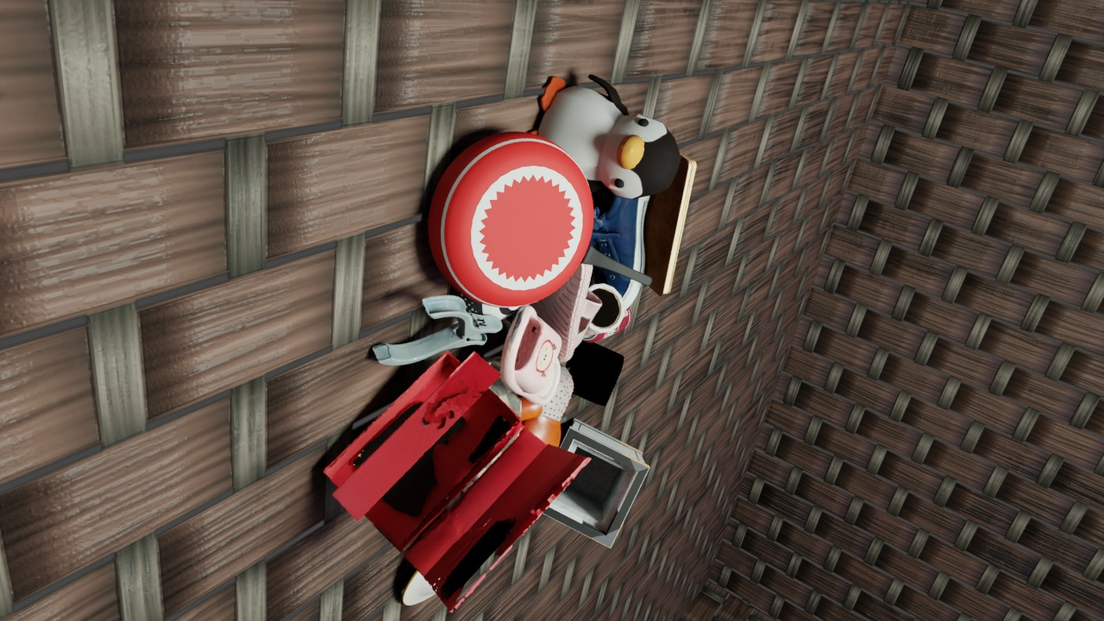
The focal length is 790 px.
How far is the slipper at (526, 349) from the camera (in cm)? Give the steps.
Edges: (530, 306), (531, 402)
Physical size across the view ~ 13.4 cm
Size in pixels = sqrt((531 - 530)**2 + (402 - 306)**2) = 96 px
Depth = focal length * physical size / size in pixels = 790 * 13.4 / 96 = 110.3 cm
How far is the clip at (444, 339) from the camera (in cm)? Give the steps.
Edges: (371, 351), (505, 315)
Physical size across the view ~ 16.3 cm
Size in pixels = sqrt((505 - 371)**2 + (351 - 315)**2) = 139 px
Depth = focal length * physical size / size in pixels = 790 * 16.3 / 139 = 92.6 cm
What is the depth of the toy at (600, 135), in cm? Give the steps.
Edges: (543, 90), (669, 185)
Physical size across the view ~ 20.4 cm
Size in pixels = sqrt((669 - 543)**2 + (185 - 90)**2) = 158 px
Depth = focal length * physical size / size in pixels = 790 * 20.4 / 158 = 102.0 cm
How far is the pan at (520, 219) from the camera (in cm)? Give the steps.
Edges: (512, 132), (512, 308)
Physical size across the view ~ 21.8 cm
Size in pixels = 308 - 132 = 176 px
Depth = focal length * physical size / size in pixels = 790 * 21.8 / 176 = 97.9 cm
